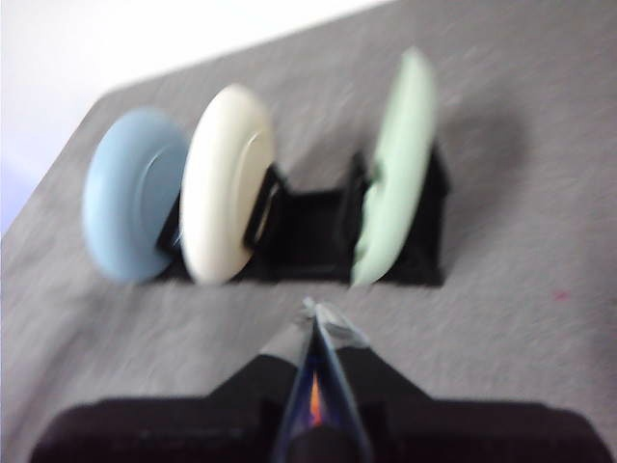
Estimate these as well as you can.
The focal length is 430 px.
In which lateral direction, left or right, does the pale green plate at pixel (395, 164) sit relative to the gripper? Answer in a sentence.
For alignment with the pale green plate at pixel (395, 164), the direction of travel is right.
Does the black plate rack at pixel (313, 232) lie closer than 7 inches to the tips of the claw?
No
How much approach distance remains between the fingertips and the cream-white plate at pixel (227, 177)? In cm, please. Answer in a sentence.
Along the tool axis, the cream-white plate at pixel (227, 177) sits beyond the tool tip by 23.7 centimetres.
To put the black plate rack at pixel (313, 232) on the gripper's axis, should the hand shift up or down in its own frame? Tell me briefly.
You'd move down.
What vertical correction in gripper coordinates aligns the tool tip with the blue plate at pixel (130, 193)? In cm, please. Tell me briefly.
It's 5.1 centimetres down in the gripper's frame.
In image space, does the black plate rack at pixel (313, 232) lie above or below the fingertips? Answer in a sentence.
The black plate rack at pixel (313, 232) appears above the fingertips in the image.
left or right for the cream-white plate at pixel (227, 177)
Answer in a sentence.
To bring the tool in line with the cream-white plate at pixel (227, 177), nudge it left.
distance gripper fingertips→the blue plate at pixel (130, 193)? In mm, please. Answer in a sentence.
Right now, the blue plate at pixel (130, 193) is 361 millimetres from the gripper tips.
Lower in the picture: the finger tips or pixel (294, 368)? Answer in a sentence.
In the picture, pixel (294, 368) appears lower than the finger tips.
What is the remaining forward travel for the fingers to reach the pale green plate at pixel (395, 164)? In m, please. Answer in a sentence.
The pale green plate at pixel (395, 164) lies ahead of the gripper tips, along the gripper axis, by 0.150 metres.
